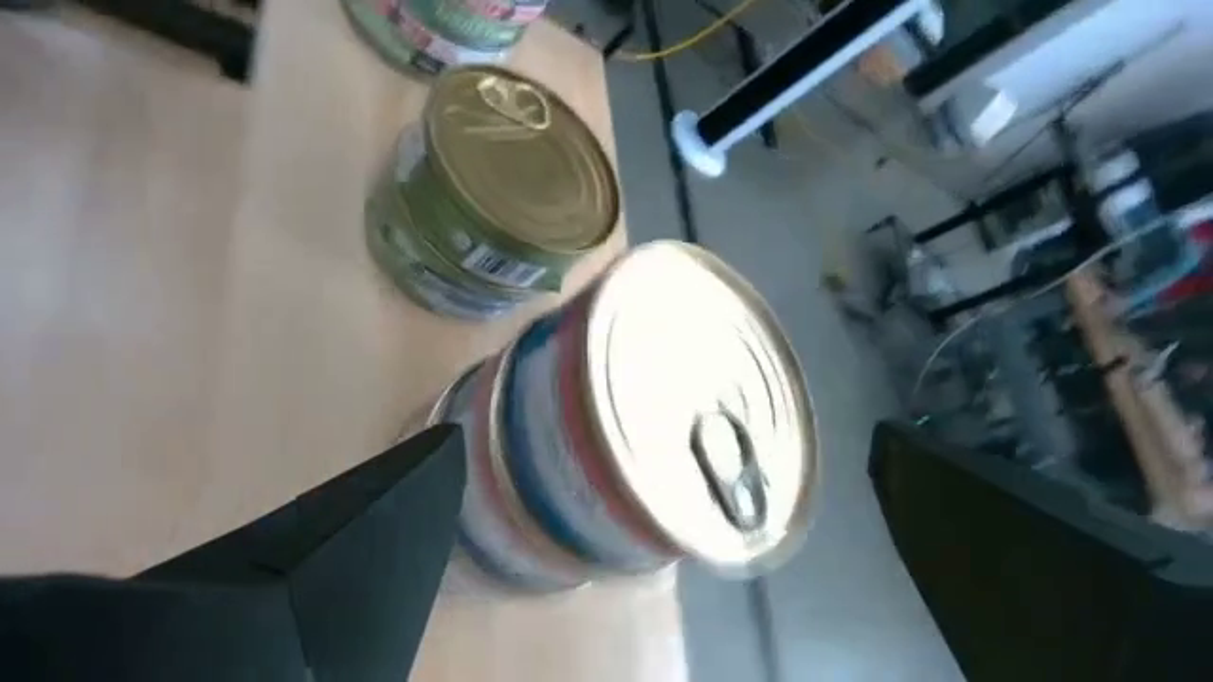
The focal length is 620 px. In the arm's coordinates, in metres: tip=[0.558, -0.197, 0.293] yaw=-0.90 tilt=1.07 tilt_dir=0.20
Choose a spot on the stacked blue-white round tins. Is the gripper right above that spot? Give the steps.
Stacked blue-white round tins: at (626, 436)
Spot straight below the gripper: (262, 608)
Gap right in the picture ≈ 0.013 m
Gap up in the picture ≈ 0.014 m
Picture right, in the arm's axes = (cos(yaw), sin(yaw)) = (cos(-0.90), sin(-0.90)) = (0.622, -0.783)
Picture up, in the arm's axes = (-sin(yaw), cos(yaw)) = (0.783, 0.622)
Move = gap right × picture right + gap up × picture up = 0.013 × (0.622, -0.783) + 0.014 × (0.783, 0.622) = (0.019, -0.001) m
Target = tip + move = (0.558, -0.197) + (0.019, -0.001) = (0.577, -0.198) m
Length of the move = √(0.019² + (-0.001)²) = 0.019 m
Lined up (within 0.02 m)? 0.019 < 0.02, so yes
